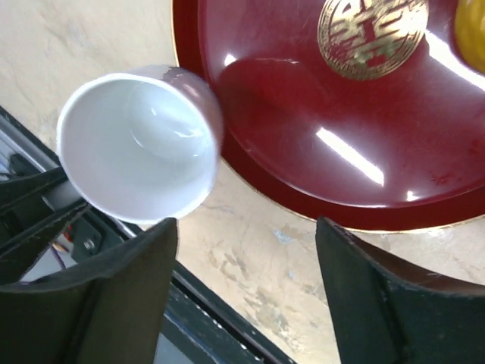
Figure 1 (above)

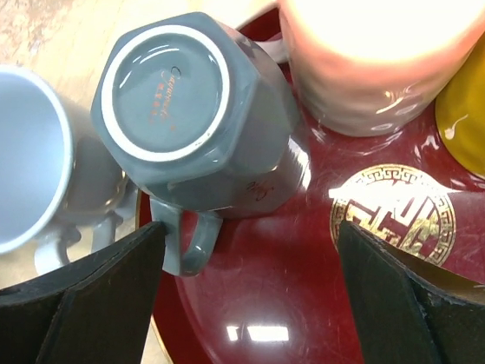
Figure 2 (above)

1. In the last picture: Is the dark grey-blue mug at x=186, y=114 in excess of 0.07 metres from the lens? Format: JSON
{"value": true}
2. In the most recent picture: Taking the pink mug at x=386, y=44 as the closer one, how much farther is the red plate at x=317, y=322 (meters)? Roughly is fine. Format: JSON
{"value_m": 0.08}
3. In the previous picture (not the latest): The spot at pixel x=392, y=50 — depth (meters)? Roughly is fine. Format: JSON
{"value_m": 0.20}
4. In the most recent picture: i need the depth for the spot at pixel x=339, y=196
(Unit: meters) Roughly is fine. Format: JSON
{"value_m": 0.20}
